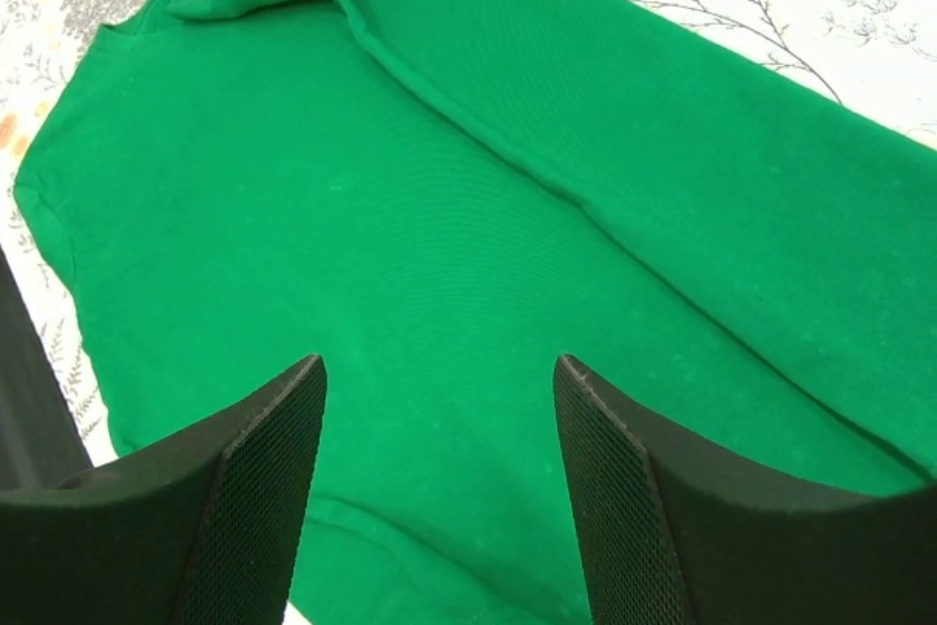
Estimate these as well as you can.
(1) Robot, how far are your fingertips from the t-shirt seen at (x=386, y=147)? No need to be exact.
Solution: 21cm
